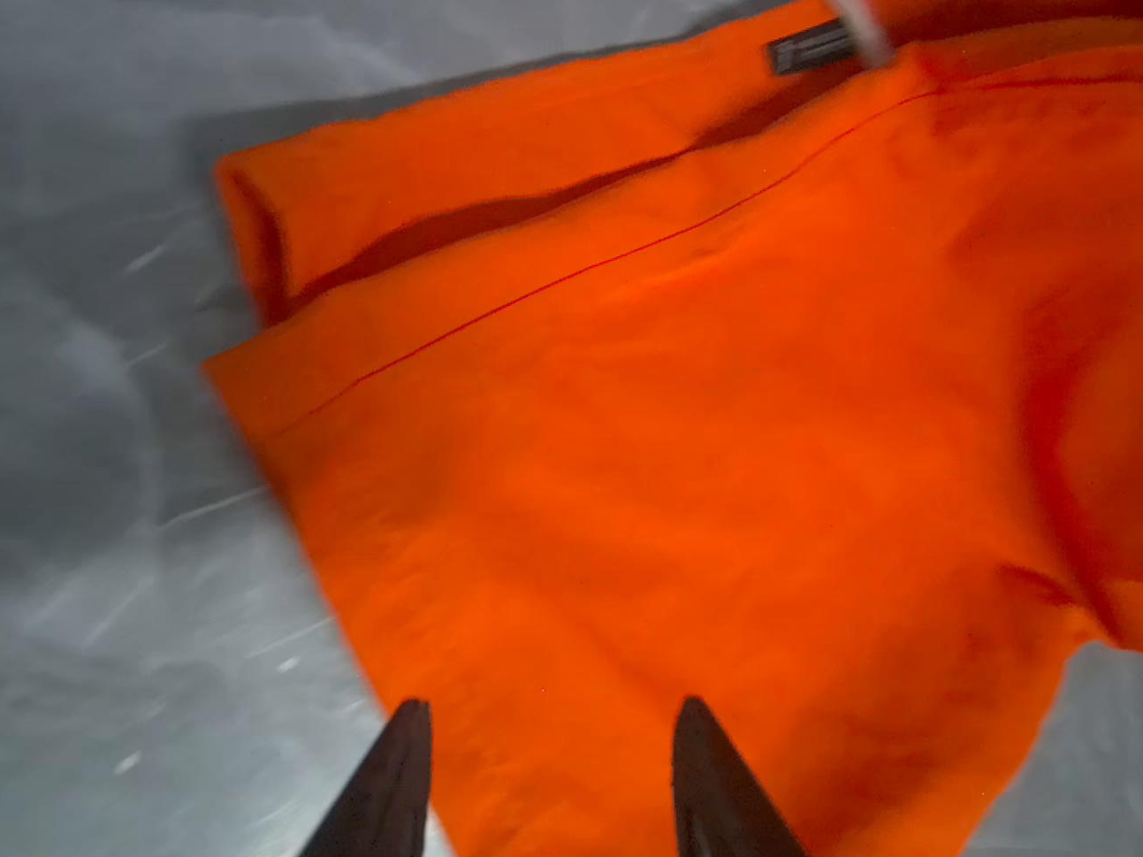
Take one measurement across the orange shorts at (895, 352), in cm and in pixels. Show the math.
Physical span ≈ 28.8 cm
Endpoints: (789, 6), (1021, 760)
Apparent span = √((1021 − 789)² + (760 − 6)²) = 789 px
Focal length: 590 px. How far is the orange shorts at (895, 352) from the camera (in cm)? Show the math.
Depth = focal length × physical span ÷ apparent span = 590 × 28.8 ÷ 789 = 21.5 cm
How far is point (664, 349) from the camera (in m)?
0.195
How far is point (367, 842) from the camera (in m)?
0.064
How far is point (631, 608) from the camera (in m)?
0.186
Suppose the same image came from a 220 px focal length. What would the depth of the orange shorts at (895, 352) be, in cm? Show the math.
Depth = focal length × physical span ÷ apparent span = 220 × 28.8 ÷ 789 = 8.0 cm
